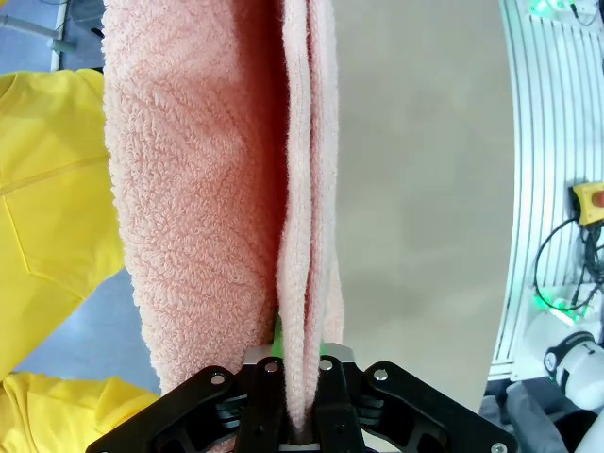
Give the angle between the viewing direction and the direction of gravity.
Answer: Approximately 13°
